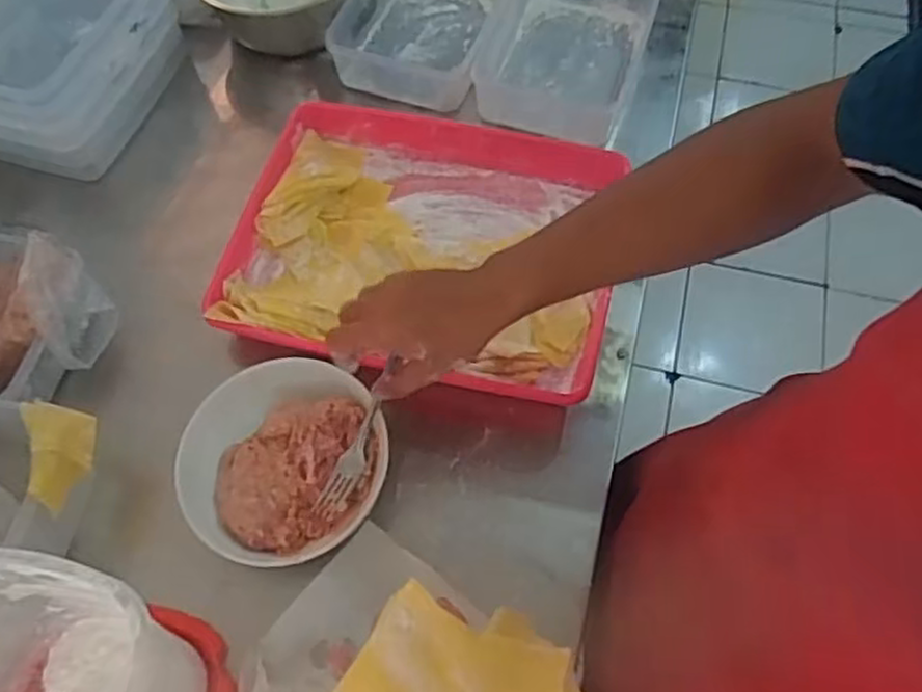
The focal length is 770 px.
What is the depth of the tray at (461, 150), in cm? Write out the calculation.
Opposite edges: (238, 216), (612, 292)
Actual span ~ 37.1 cm
Span in pixels = sqrt((612 - 238)**2 + (292 - 216)**2) = 382 px
Depth = focal length * actual span / span in pixels = 770 * 37.1 / 382 = 74.8 cm
